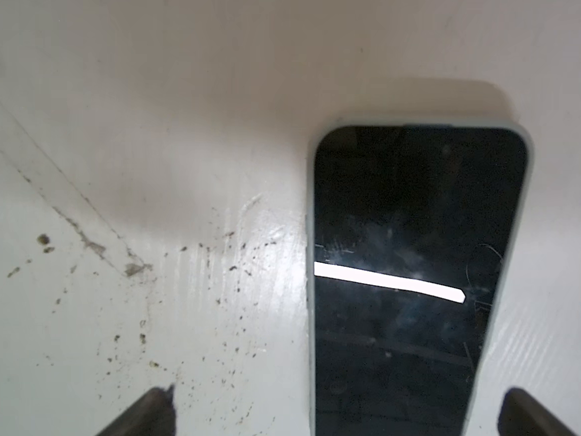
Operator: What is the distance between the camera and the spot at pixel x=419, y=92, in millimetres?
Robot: About 104 millimetres.
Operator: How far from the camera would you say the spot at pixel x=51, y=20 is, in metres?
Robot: Close to 0.107 metres.
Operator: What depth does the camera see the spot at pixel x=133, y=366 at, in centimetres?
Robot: It's 15.7 centimetres away.
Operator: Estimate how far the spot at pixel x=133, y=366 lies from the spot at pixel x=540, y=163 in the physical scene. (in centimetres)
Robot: Straight line: 18.2 centimetres.
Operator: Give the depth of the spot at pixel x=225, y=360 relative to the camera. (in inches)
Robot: 6.0 inches from the camera.
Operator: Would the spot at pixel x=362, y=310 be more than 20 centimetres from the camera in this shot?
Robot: no
